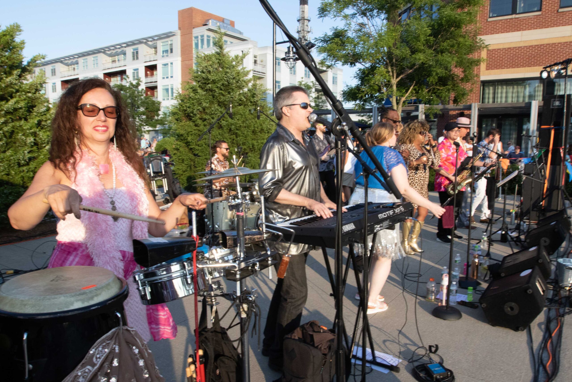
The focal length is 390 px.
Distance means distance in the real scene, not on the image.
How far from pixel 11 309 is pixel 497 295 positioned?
3.71 m

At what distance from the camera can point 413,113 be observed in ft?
55.2

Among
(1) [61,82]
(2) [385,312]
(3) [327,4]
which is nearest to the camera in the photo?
(2) [385,312]

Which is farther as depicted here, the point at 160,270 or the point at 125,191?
the point at 125,191

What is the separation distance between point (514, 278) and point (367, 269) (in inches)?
79.9

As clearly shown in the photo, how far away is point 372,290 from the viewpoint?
157 inches

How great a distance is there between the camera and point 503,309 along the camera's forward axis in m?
3.56

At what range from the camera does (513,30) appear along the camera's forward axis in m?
16.7

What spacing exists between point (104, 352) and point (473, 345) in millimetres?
3089

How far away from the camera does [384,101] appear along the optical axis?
16.0m

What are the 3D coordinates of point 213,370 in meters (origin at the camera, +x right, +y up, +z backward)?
(-0.42, -1.03, -2.23)

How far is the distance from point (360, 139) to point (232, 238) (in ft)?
2.99

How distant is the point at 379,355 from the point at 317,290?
1557 mm

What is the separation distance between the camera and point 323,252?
281 cm

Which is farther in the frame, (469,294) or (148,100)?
(148,100)

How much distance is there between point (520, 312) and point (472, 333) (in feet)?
1.46

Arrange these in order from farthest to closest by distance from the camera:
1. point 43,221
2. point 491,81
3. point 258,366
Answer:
1. point 491,81
2. point 43,221
3. point 258,366

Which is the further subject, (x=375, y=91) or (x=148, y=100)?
(x=148, y=100)

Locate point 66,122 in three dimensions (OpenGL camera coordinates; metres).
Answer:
(-1.09, 0.34, -1.93)

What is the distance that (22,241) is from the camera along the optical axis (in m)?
6.89

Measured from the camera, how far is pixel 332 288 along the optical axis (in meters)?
2.80

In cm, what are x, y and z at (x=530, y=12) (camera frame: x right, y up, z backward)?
(1034, 754, -1644)

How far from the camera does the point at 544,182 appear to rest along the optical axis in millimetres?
6695
